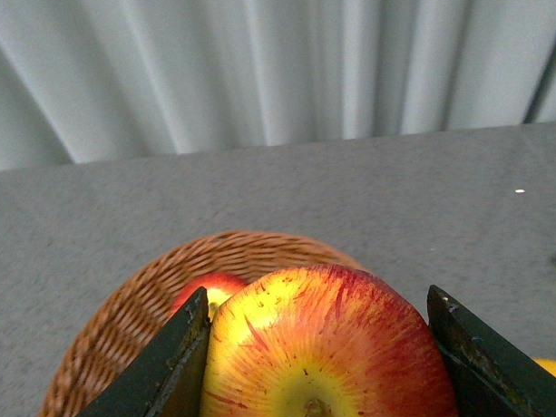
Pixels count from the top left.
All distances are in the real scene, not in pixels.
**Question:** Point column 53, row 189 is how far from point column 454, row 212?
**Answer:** ~52.3 centimeters

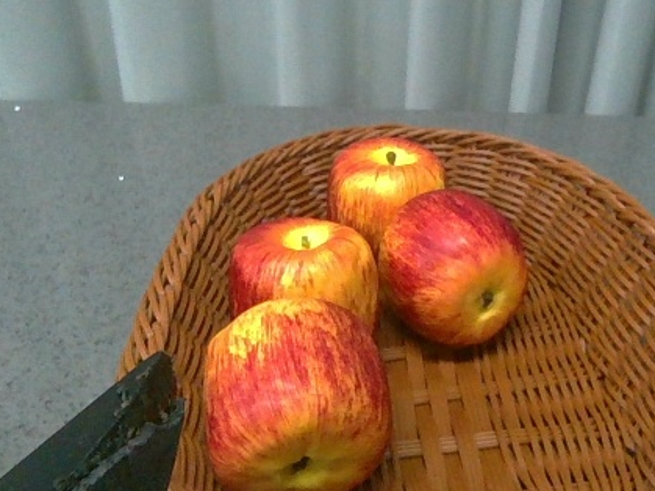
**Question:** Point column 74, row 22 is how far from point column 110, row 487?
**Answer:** ~70.0 centimeters

